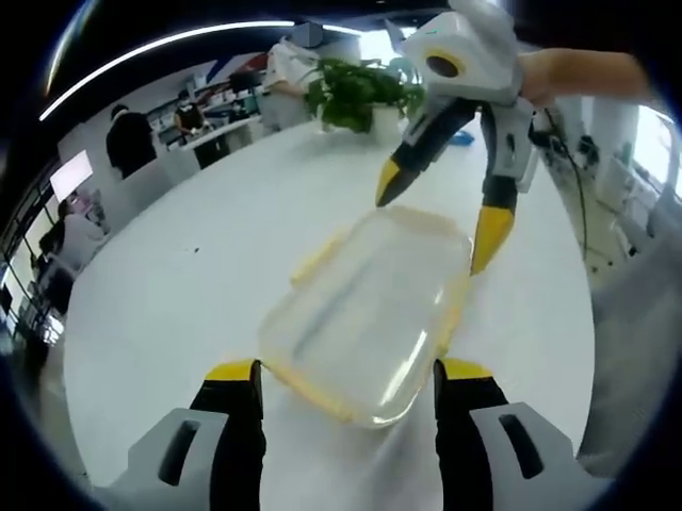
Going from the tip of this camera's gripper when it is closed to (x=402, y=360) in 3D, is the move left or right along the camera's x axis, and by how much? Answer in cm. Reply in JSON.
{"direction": "right", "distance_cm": 4.8}

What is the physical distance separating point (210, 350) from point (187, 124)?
3876 mm

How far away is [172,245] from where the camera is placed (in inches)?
14.15

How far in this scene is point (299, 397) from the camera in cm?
15.8

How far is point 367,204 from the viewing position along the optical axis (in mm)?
357

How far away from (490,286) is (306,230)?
25.6cm

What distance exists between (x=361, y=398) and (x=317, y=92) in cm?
66.9

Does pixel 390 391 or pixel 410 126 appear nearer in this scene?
pixel 390 391

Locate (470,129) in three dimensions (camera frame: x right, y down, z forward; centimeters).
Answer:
(53.0, -55.2, 75.9)

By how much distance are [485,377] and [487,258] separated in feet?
0.267

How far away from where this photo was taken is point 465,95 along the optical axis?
0.387 feet

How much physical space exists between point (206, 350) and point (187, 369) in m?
0.035

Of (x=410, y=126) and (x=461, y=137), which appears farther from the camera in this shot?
(x=461, y=137)

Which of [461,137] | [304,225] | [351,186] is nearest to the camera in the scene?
[304,225]

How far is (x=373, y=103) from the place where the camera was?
0.506 meters

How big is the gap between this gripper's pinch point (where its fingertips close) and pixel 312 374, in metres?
0.069

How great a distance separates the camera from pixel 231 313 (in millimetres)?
230

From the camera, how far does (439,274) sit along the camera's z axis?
22.6 cm

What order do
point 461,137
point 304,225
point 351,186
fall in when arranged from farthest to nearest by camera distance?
point 461,137
point 351,186
point 304,225

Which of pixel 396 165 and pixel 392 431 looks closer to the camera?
pixel 392 431

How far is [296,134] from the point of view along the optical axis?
0.895 m

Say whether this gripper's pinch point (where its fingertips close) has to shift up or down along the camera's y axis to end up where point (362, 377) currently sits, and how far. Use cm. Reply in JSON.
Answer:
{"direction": "down", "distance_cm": 4.5}

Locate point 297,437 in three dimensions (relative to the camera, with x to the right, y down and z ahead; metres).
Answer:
(-0.039, 0.142, 0.133)

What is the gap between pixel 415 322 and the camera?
0.192 metres

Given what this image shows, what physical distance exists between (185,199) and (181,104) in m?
3.474

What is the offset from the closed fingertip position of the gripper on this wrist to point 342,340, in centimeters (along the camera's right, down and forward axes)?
(-0.2, 2.2, 6.5)

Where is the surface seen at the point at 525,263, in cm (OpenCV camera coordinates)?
(23.3, 0.8, 22.8)
